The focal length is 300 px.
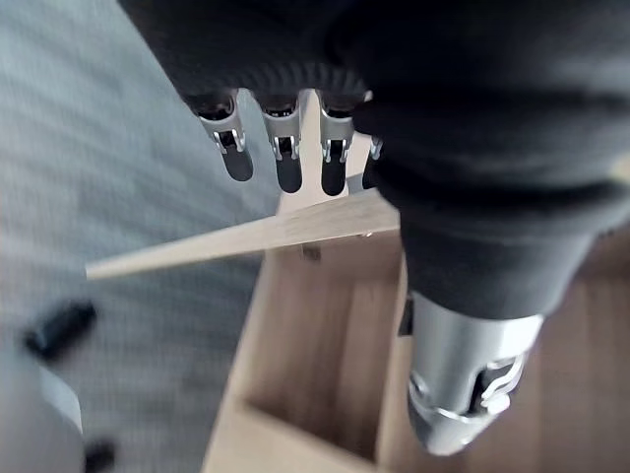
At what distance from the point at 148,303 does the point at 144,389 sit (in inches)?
6.96

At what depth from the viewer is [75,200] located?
22.45 inches

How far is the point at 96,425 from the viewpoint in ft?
1.82

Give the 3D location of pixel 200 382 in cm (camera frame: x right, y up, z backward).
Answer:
(-29.0, -32.3, -70.0)

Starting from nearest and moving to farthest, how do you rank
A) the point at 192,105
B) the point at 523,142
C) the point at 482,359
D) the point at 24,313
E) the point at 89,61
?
the point at 523,142 → the point at 482,359 → the point at 192,105 → the point at 24,313 → the point at 89,61

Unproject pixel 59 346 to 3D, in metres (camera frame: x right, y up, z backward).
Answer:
(-0.470, -0.181, -0.528)

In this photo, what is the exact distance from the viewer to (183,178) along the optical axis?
720 mm

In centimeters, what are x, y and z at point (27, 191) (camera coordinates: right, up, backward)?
(-52.2, 9.3, -52.1)

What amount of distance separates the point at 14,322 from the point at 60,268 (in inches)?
4.22

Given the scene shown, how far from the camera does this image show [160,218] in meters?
0.68

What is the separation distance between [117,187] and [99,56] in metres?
0.28

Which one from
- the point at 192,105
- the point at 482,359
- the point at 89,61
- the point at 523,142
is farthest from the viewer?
the point at 89,61

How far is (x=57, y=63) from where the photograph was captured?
568mm

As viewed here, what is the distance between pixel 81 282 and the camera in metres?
0.56

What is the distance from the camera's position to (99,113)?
0.61 meters

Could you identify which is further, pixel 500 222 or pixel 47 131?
pixel 47 131

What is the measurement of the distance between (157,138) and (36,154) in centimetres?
22.1

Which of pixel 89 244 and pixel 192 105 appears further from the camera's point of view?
pixel 89 244

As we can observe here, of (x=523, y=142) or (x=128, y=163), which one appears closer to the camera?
(x=523, y=142)

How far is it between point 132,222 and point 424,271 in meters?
0.72

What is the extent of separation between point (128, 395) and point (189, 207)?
0.42m

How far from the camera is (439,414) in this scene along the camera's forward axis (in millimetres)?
81

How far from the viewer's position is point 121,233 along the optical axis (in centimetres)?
61.7
